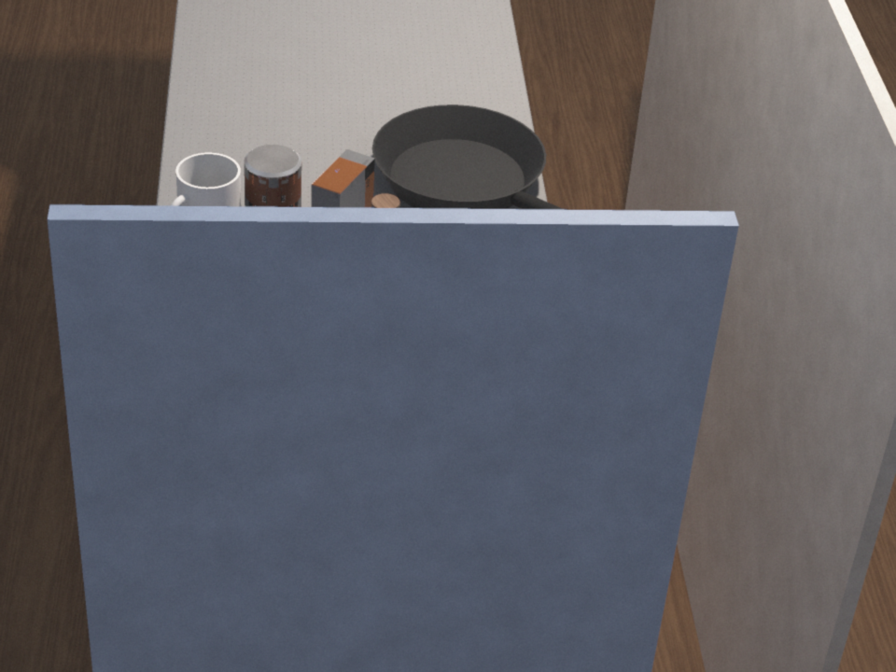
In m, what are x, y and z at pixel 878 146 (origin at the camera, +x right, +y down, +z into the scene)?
(0.488, -0.215, 2.057)

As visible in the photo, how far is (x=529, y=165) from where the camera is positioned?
2.525 metres

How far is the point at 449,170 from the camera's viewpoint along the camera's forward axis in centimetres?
252.9

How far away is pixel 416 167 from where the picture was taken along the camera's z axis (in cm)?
253.0

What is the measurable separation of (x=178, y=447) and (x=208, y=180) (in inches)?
33.17

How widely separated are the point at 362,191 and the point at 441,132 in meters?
0.374

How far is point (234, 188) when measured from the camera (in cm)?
230.2

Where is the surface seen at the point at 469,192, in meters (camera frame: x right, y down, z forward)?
(0.030, -0.196, 2.489)

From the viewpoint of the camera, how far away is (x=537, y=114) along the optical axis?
4.166m

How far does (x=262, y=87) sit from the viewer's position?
8.782ft

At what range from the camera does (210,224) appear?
4.700 ft

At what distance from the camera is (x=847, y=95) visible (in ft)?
7.136

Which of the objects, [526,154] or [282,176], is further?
[526,154]

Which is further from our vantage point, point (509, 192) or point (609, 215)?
point (509, 192)

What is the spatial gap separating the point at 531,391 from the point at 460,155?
104.0 cm

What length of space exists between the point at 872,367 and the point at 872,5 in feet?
9.191

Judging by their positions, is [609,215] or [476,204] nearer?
[609,215]

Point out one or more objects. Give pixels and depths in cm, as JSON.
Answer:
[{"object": "can", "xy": [273, 177], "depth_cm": 231.2}]
